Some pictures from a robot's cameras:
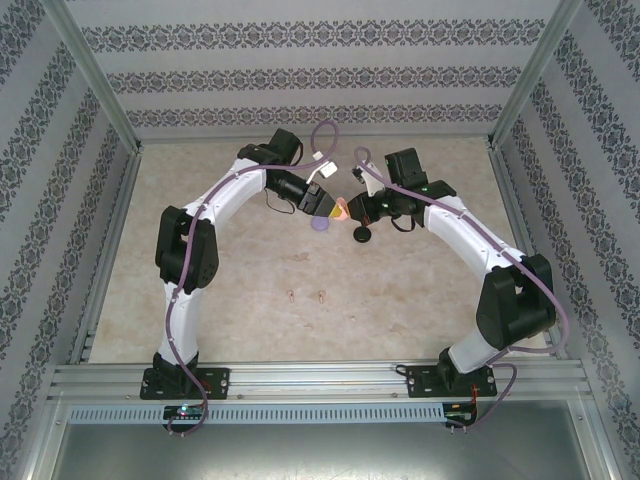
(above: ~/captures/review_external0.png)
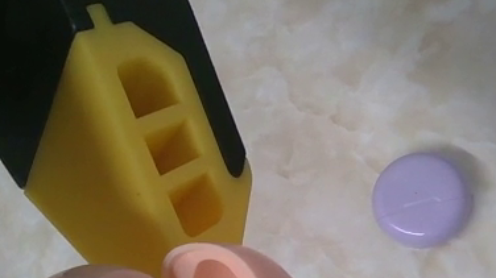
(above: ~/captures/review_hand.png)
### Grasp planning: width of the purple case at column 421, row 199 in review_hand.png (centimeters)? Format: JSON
{"result_cm": 4.9}

